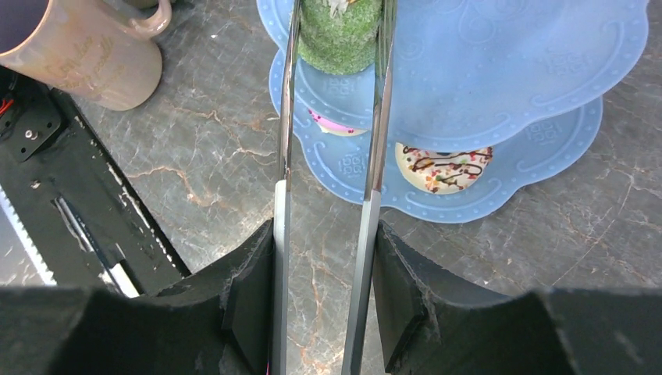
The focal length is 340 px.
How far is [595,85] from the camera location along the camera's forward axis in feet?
0.481

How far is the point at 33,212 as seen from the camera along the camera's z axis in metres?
0.350

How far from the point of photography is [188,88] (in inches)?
13.18

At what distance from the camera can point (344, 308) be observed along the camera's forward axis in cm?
27.9

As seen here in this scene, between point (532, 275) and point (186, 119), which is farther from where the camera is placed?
point (186, 119)

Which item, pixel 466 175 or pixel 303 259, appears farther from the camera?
pixel 303 259

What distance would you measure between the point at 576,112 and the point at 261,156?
0.831 feet

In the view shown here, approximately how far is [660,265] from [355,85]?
0.253 metres

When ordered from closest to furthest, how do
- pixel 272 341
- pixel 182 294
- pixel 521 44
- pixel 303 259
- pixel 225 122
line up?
1. pixel 182 294
2. pixel 272 341
3. pixel 521 44
4. pixel 303 259
5. pixel 225 122

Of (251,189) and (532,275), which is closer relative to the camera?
(532,275)

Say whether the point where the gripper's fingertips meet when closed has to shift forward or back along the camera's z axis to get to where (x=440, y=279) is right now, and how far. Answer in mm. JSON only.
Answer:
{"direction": "back", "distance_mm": 66}

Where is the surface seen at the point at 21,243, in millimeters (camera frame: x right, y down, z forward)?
(-322, 57, 350)

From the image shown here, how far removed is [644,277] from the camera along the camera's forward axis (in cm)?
23.9

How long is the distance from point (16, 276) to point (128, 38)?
0.271 m

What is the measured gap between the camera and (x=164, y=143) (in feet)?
1.092

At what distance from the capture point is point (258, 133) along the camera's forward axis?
313 mm

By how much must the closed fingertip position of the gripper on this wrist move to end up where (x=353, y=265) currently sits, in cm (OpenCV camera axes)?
(2.2, 4.7, 13.2)

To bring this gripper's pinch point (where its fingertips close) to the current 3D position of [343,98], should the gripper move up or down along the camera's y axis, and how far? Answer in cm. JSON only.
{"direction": "up", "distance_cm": 6.4}

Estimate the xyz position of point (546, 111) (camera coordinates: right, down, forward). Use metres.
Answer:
(0.098, -0.035, 0.151)

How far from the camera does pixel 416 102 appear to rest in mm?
172

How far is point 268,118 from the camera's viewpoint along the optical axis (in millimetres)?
313

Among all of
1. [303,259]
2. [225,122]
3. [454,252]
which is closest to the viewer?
[454,252]

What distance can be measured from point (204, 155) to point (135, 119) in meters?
0.091

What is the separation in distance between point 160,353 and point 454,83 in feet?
0.552

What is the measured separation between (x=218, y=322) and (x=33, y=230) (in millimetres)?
402

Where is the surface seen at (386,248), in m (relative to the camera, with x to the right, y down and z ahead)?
(0.019, 0.020, 0.112)

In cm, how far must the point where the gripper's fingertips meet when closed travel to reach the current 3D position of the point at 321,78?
8.4
